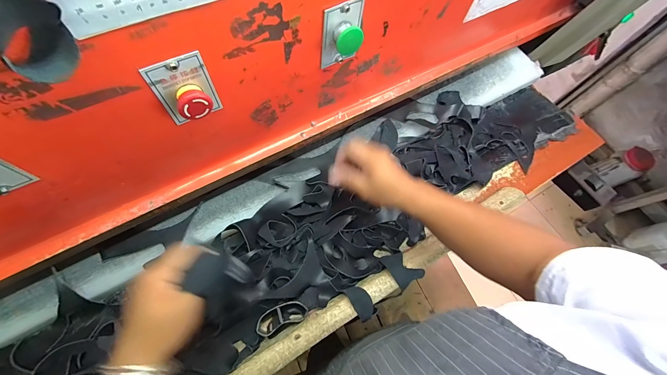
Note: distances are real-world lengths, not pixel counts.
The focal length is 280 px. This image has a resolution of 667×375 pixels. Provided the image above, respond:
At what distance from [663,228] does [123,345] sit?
233.2 cm

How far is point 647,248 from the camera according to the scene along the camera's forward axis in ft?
5.113

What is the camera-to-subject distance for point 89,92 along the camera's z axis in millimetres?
273

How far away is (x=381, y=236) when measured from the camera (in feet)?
1.682

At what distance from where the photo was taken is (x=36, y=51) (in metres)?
0.216

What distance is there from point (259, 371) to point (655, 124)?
2313 millimetres

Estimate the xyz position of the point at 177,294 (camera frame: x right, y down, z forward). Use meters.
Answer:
(-0.151, 0.104, 0.276)

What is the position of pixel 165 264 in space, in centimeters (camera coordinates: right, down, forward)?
(-17.0, 7.8, 28.7)

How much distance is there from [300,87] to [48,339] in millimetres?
557

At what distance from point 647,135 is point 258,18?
7.524 ft

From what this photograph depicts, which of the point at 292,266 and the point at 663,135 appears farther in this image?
the point at 663,135

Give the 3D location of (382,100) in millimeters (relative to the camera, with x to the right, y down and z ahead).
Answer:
(99, -174, 569)

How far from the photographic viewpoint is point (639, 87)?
5.086 feet

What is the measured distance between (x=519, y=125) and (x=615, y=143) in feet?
5.761

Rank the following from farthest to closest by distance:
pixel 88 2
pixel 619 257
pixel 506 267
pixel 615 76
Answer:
1. pixel 615 76
2. pixel 506 267
3. pixel 619 257
4. pixel 88 2

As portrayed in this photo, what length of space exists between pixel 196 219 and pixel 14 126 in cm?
26.6

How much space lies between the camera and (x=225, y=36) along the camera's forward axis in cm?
30.0

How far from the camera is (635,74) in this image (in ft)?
4.951

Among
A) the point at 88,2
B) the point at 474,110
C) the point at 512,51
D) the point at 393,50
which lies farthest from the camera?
the point at 512,51

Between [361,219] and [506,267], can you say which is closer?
[506,267]

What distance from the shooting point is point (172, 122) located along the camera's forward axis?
35.3 centimetres

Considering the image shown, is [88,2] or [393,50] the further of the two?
[393,50]

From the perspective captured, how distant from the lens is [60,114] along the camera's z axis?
0.903 feet
